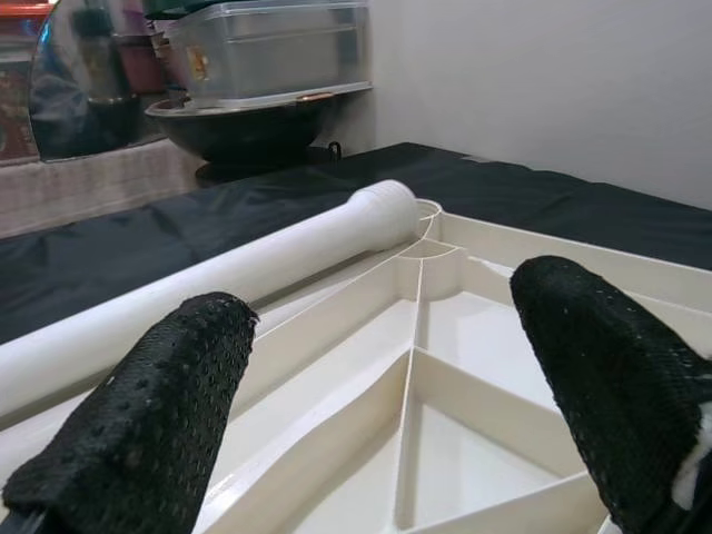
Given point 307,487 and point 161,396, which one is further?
point 307,487

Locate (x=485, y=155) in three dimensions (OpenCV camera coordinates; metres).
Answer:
(0.179, -0.160, 0.647)

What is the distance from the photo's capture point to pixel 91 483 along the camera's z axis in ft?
0.175

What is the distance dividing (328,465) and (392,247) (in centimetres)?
17.9

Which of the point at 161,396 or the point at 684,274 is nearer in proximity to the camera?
the point at 161,396

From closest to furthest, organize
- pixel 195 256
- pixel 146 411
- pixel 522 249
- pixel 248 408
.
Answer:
pixel 146 411 < pixel 248 408 < pixel 522 249 < pixel 195 256

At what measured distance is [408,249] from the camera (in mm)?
325

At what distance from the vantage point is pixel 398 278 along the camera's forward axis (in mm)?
316

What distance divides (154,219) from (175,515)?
498mm

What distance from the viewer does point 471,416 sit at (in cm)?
21.4

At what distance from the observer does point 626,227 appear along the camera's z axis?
40.6 centimetres

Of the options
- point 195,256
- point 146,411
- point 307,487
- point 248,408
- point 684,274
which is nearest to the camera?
point 146,411

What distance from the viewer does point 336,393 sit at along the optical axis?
0.782 ft

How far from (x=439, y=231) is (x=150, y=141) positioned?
0.801 metres

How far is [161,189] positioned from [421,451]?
899mm

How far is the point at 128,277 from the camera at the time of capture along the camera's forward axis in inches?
15.09

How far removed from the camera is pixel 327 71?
75.8 cm

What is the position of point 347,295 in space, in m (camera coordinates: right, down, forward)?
(-0.009, 0.019, 0.291)

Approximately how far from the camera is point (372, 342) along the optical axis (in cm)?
27.7

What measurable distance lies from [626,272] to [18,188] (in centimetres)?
98.0

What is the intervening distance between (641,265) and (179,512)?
0.303 m

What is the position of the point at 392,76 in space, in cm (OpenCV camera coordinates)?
(5.1, -31.8, 74.9)

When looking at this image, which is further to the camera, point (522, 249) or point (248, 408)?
point (522, 249)
